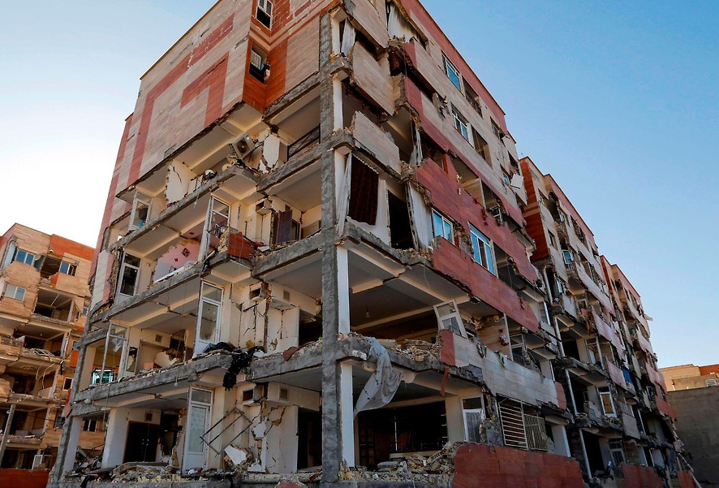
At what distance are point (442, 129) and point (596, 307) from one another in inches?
865

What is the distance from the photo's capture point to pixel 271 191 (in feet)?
61.6

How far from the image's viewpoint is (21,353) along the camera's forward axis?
3209 cm

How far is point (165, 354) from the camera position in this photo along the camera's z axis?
22469 millimetres

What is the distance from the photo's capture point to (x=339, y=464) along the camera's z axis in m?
11.7

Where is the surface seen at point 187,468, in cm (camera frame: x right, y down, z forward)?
(-561, 731, 1498)

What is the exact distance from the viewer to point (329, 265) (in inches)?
576

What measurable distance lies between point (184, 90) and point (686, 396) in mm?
51405

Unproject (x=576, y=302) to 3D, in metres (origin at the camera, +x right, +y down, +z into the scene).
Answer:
(14.76, 4.08, 34.61)

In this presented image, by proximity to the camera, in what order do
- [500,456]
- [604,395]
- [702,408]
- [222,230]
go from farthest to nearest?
[702,408] > [604,395] > [222,230] > [500,456]

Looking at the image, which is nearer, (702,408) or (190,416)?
(190,416)

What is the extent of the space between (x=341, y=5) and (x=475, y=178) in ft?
37.6

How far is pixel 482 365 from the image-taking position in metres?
18.0

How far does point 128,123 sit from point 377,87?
64.8ft

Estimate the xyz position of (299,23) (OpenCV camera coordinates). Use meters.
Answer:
(-2.84, -10.05, 22.47)

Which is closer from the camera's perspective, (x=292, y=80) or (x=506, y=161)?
(x=292, y=80)

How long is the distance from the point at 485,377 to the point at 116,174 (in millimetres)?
24496

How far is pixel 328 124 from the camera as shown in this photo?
17.6 m

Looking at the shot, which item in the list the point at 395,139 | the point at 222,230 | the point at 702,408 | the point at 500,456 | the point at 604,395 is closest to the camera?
the point at 500,456

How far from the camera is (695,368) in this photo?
66566mm

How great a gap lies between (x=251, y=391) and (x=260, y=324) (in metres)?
2.53

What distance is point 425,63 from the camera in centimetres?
2585

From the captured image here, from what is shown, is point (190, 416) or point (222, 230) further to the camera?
point (222, 230)
